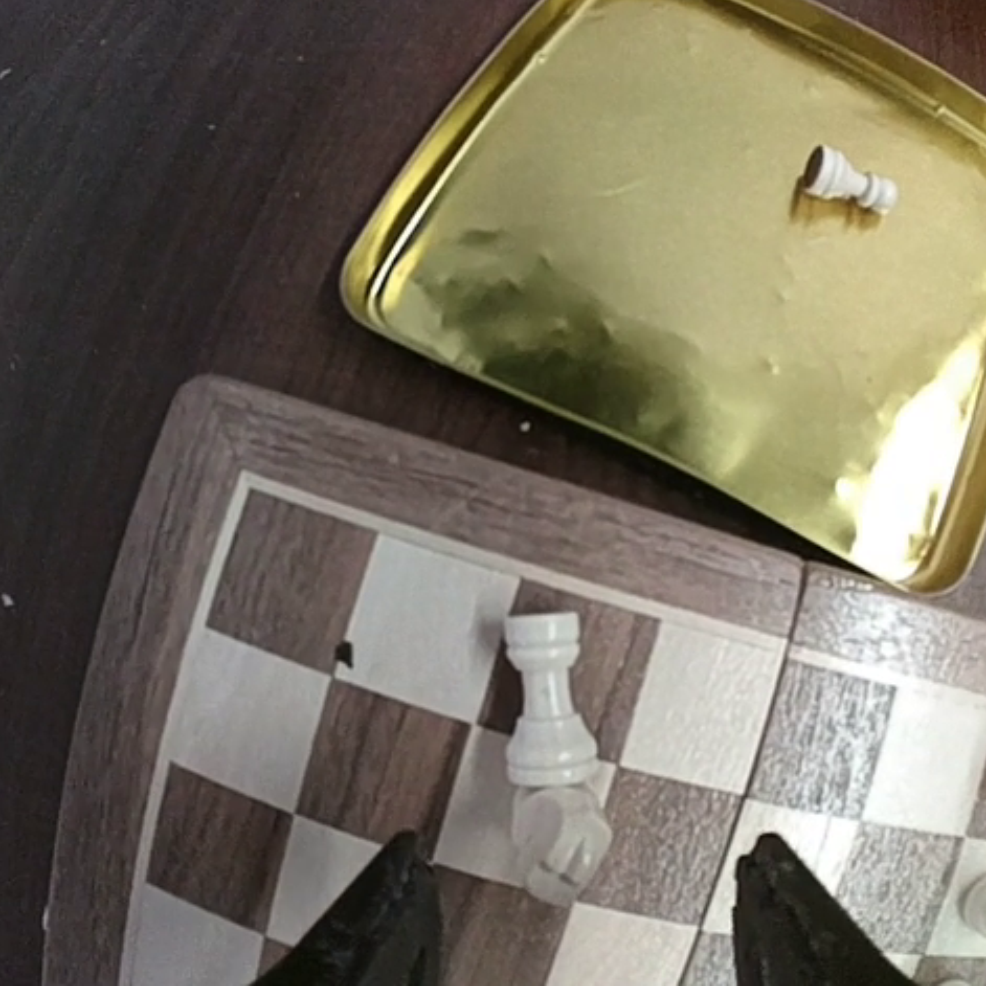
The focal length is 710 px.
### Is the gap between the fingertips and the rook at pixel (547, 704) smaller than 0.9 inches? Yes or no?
no

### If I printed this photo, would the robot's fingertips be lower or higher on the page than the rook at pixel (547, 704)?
lower

